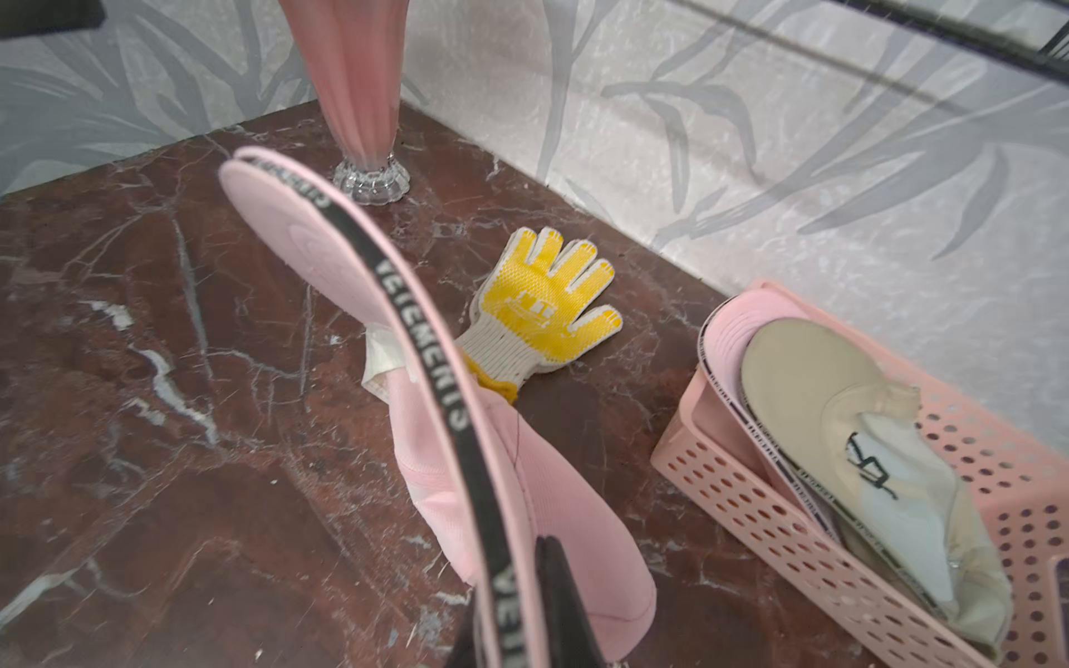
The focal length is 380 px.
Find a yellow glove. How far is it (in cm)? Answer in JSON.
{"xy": [529, 332], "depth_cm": 37.5}
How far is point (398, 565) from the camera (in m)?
0.263
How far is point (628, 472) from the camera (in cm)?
32.8
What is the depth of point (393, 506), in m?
0.284
